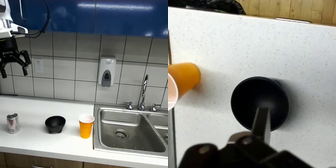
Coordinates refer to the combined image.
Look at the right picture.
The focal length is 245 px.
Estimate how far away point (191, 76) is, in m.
0.522
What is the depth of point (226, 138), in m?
0.605
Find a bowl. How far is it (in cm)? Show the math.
Position in the image: (254, 98)
Opposite edges: (230, 101), (289, 105)
Span in the image = √((289 − 230)² + (105 − 101)²) = 59 px
Physical span ≈ 12.1 cm
Distance from the camera = focal length × physical span ÷ span in the image = 245 × 12.1 ÷ 59 = 50.2 cm
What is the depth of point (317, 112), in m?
0.550
